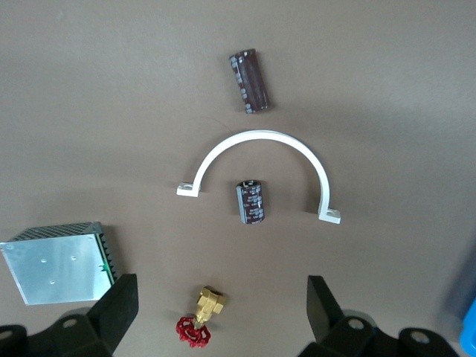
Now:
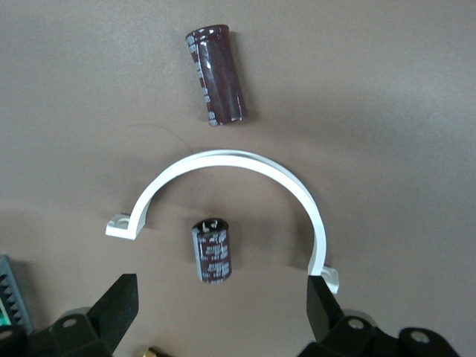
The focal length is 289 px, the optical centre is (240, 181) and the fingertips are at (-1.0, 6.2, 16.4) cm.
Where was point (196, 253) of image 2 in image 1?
[240, 203]
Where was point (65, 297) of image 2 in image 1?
[140, 251]
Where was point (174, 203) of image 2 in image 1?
[221, 171]
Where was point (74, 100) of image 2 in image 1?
[151, 105]
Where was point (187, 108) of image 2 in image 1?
[228, 104]
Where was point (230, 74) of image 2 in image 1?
[258, 79]
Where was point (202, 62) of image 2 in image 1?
[241, 72]
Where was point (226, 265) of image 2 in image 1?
[262, 210]
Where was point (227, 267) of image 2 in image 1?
[262, 212]
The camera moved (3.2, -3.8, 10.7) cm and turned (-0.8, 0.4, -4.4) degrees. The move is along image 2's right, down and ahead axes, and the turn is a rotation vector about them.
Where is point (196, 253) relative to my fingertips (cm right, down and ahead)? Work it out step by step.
In image 1: (240, 203)
Lens distortion: small
With the camera's turn undone = (240, 203) rotated by (0.8, -0.4, 4.4) degrees = (236, 199)
Disparity in y = 199 - 253 = -54 px
Pixels from centre = 199 - 181 = 18 px
Depth = (focal length * move down - pixels from centre * move ahead) / disparity = (289 * (-3.8) - 18 * 10.7) / (-54) = (-1098.2 - 192.6) / (-54) = -1290.8 / (-54) = 23.9 cm
Right of the camera = (x - centre x) * depth / focal length = (196 - 240) * 23.9 / 289 = -3.6 cm
Down from the camera = (y - centre y) * depth / focal length = (253 - 181) * 23.9 / 289 = 6.0 cm
From the fingertips = (right, down, depth) - fingertips = (-3.6, 6.0, 23.9) - (-1.0, 6.2, 16.4) = (-2.6, -0.2, 7.5) cm
Is that point where the fingertips would close? no
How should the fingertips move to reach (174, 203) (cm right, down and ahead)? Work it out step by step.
In image 1: (221, 171)
Lens distortion: small
With the camera's turn undone = (221, 171) rotated by (0.8, -0.4, 4.4) degrees = (220, 165)
Disparity in x = 220 - 174 = 46 px
Pixels from centre = 220 - 240 = -20 px
Depth = (focal length * move right - pixels from centre * move ahead) / disparity = (289 * 3.2 - (-20) * 10.7) / 46 = (924.8 - (-214)) / 46 = 1138.8 / 46 = 24.8 cm
Right of the camera = (x - centre x) * depth / focal length = (174 - 240) * 24.8 / 289 = -5.7 cm
Down from the camera = (y - centre y) * depth / focal length = (203 - 181) * 24.8 / 289 = 1.9 cm
From the fingertips = (right, down, depth) - fingertips = (-5.7, 1.9, 24.8) - (-1.0, 6.2, 16.4) = (-4.7, -4.3, 8.4) cm
Is that point where the fingertips would close? no
